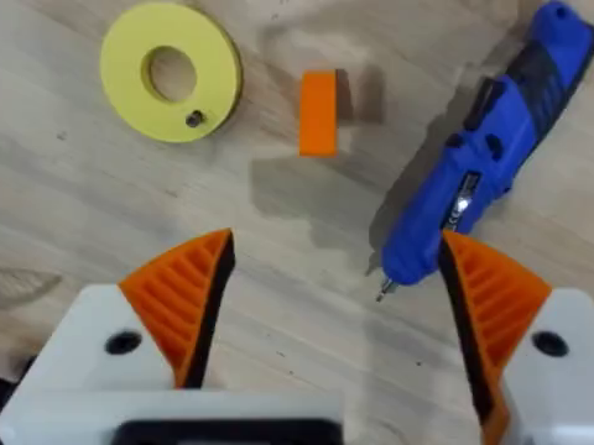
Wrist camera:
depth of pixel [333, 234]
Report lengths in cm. The depth is 35.4 centimetres.
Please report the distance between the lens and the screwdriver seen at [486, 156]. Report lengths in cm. 28.2 centimetres.
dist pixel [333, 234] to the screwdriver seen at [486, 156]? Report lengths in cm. roughly 12.8 centimetres
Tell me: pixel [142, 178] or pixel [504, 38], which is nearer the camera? Looks like pixel [504, 38].
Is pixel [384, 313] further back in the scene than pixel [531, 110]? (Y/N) Y
